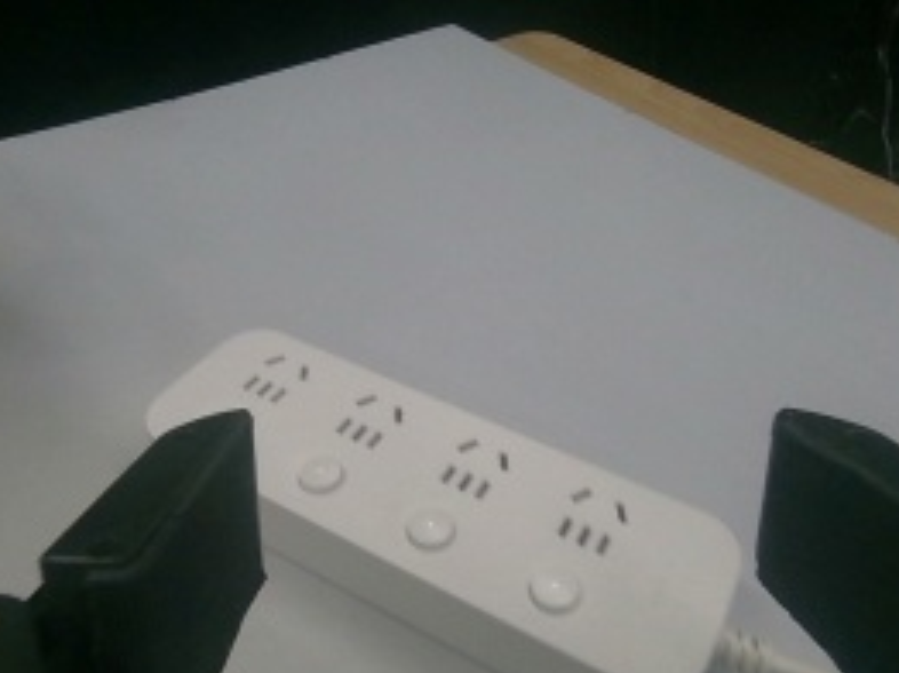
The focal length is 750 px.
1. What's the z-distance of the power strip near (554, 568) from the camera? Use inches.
8.8 in.
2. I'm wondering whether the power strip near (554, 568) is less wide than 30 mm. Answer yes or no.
No.
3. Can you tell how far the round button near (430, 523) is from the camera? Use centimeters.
23.4 cm.
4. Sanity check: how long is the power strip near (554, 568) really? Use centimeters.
20.0 cm.
